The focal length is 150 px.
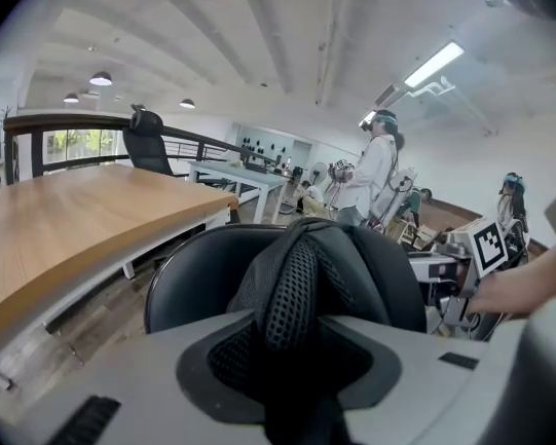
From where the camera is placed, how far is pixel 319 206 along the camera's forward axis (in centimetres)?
340.4

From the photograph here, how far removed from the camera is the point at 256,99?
5.165 m

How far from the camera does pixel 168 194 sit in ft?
1.242

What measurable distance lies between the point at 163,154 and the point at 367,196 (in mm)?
1529

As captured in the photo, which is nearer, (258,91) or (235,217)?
(235,217)

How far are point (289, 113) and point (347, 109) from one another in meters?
2.097

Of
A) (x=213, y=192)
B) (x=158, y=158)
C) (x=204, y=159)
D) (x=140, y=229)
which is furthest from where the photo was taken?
(x=204, y=159)

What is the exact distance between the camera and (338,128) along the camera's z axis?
4.990 m

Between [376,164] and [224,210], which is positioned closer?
[224,210]

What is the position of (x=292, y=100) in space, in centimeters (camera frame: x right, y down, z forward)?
(48.5, -454.3, 500.8)

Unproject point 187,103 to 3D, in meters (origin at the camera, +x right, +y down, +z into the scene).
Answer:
(-3.044, -4.059, 4.217)

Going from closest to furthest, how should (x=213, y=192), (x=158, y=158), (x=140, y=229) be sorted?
(x=140, y=229)
(x=213, y=192)
(x=158, y=158)

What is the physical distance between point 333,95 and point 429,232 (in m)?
4.559

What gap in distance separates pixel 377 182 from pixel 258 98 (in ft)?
20.561

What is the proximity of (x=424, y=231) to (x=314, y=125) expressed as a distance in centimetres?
497.8

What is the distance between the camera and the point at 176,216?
0.298m

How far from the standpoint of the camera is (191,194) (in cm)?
42.0

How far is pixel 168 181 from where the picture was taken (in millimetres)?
502

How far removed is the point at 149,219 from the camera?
0.786ft

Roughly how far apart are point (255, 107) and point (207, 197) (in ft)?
21.620

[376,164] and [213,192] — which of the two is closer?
[213,192]

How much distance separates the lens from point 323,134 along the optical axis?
5217mm

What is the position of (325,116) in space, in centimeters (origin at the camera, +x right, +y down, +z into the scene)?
(165.9, -387.0, 497.7)
